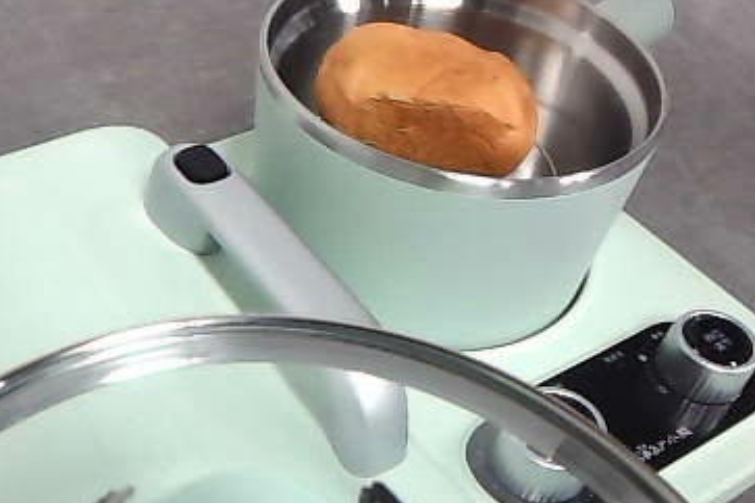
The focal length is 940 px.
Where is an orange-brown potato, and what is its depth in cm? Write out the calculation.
Location: (425, 100)
Endpoints: (321, 64), (538, 129)
Size in pixels = sqrt((538 - 321)^2 + (129 - 64)^2) = 227 px
Physical size ≈ 9.0 cm
Depth = focal length * physical size / size in pixels = 940 * 9.0 / 227 = 37.3 cm
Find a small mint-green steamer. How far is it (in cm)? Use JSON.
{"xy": [456, 200], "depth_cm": 32.2}
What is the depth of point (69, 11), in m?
0.636
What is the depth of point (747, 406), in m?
0.369
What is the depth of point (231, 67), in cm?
60.2
